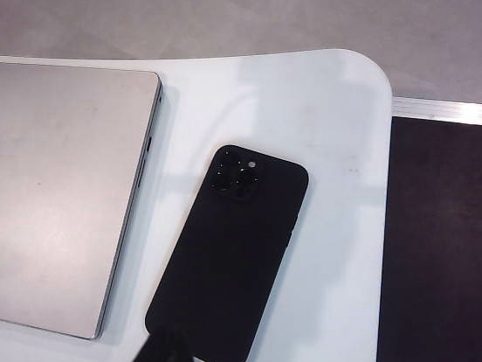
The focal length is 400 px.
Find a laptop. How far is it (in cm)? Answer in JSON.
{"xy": [28, 216], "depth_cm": 33.0}
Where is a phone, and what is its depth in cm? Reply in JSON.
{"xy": [229, 251], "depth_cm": 30.0}
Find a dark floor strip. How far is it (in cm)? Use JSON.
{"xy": [434, 251], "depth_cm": 41.9}
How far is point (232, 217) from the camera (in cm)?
30.8
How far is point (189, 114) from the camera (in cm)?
35.6
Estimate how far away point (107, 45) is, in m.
1.274
